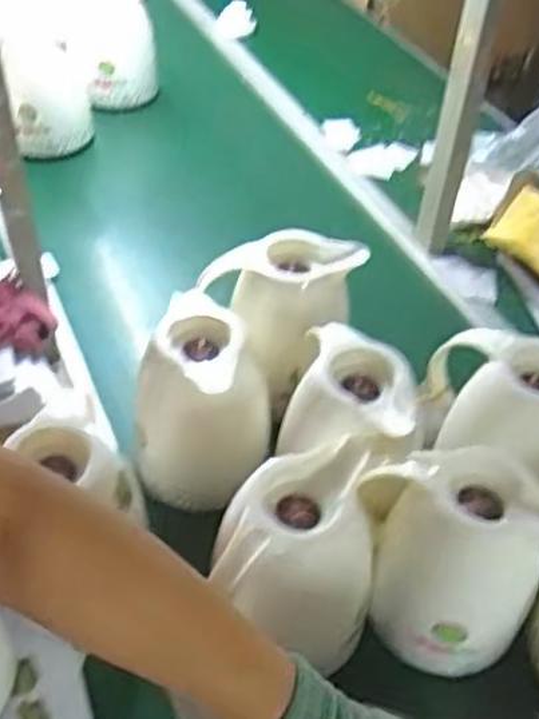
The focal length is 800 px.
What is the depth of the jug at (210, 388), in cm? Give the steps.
Endpoints: (195, 290), (194, 512)
Actual size ~ 22.8 cm
Size in pixels = sqrt((195 - 194)**2 + (512 - 290)**2) = 222 px
Distance from the camera = focal length * actual size / size in pixels = 800 * 22.8 / 222 = 82.2 cm
